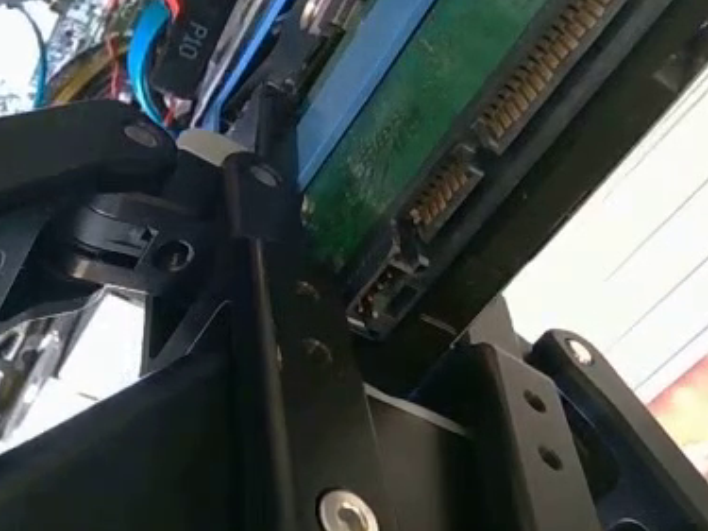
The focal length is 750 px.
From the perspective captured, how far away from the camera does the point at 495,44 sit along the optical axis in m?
0.102

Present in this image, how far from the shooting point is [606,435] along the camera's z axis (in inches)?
4.46

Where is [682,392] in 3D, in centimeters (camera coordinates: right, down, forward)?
(26.5, 10.0, 63.7)

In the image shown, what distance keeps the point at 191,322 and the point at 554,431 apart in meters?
0.049

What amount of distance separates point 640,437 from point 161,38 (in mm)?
186

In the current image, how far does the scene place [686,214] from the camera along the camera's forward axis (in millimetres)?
414

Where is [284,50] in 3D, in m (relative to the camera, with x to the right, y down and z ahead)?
(-0.017, -0.051, 0.174)

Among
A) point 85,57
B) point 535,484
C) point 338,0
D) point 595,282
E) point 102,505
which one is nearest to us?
point 102,505

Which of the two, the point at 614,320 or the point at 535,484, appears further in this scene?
the point at 614,320

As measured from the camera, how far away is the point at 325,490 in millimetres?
70

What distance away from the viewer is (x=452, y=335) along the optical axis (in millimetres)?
116

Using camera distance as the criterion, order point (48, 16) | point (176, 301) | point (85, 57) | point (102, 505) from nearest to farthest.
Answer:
point (102, 505) → point (176, 301) → point (85, 57) → point (48, 16)

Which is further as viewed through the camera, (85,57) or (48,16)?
(48,16)

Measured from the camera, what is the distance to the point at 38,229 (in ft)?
0.310

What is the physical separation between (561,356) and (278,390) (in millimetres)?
61

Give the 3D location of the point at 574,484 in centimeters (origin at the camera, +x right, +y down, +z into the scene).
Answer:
(2.5, 2.5, 9.1)

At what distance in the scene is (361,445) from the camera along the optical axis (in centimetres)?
7.7

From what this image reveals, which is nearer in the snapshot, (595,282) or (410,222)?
(410,222)

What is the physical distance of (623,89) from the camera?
9.3 centimetres

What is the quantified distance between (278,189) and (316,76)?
0.048 metres

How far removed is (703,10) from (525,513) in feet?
0.195

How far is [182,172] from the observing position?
11.0 centimetres
